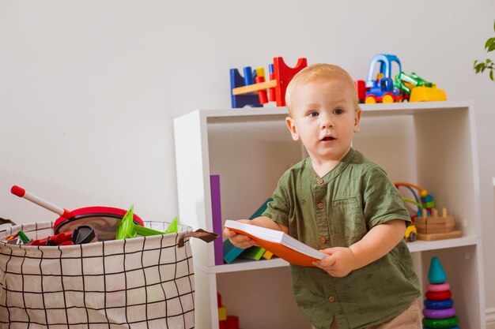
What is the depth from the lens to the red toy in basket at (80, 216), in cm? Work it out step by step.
Opposite edges: (10, 193), (143, 223)
Actual size across the line of sight ≈ 29.6 cm
Size in the image = √((143 - 10)² + (223 - 193)²) = 136 px
Focal length ≈ 620 px
Depth = focal length · actual size / size in the image = 620 · 29.6 / 136 = 134.9 cm
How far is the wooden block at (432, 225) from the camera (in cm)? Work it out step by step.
Opposite edges: (415, 225), (455, 222)
Actual size across the line of sight ≈ 12.1 cm
Size in the image = √((455 - 415)² + (225 - 222)²) = 40 px
Depth = focal length · actual size / size in the image = 620 · 12.1 / 40 = 187.6 cm
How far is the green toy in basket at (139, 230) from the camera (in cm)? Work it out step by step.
Opposite edges: (118, 226), (177, 219)
Actual size across the line of sight ≈ 12.5 cm
Size in the image = √((177 - 118)² + (226 - 219)²) = 59 px
Depth = focal length · actual size / size in the image = 620 · 12.5 / 59 = 131.4 cm
